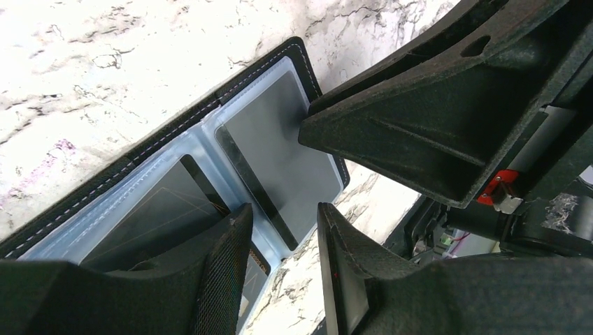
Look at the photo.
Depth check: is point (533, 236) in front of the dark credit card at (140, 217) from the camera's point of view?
nope
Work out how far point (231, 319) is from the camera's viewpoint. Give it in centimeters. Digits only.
10.1
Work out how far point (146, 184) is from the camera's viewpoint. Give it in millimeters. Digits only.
108
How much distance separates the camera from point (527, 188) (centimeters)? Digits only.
11.6
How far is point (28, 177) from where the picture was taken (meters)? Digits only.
0.092
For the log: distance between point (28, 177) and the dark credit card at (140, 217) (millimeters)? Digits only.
34
